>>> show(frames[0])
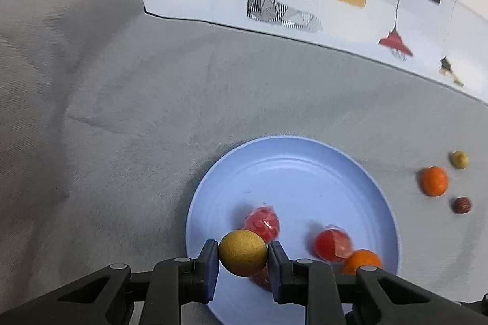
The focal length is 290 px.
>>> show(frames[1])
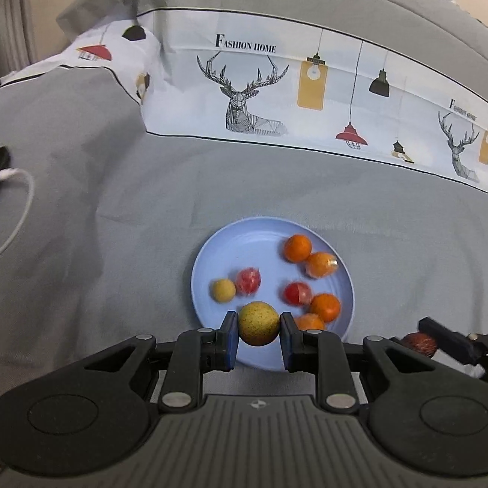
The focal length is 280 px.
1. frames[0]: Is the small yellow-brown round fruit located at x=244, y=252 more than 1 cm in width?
yes
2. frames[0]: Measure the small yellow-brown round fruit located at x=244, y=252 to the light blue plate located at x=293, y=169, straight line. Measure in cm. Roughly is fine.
16
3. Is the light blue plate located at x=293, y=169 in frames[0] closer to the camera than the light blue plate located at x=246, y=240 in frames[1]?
yes
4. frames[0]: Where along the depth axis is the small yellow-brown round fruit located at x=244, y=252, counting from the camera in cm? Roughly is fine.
13
